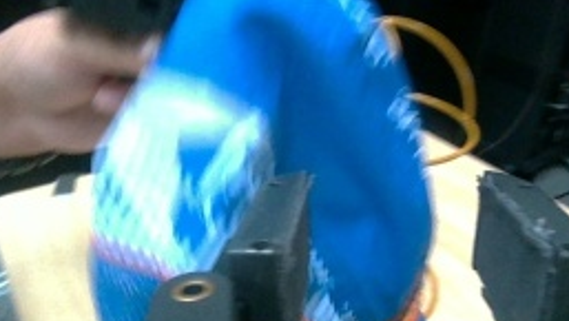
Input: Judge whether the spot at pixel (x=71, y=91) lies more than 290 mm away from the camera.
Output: No
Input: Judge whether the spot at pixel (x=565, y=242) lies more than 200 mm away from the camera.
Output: No
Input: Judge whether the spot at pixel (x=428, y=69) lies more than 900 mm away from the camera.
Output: Yes
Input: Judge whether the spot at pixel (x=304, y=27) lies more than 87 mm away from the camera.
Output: Yes
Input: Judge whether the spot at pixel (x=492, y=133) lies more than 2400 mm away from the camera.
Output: No
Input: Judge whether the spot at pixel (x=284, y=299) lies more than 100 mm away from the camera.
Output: No
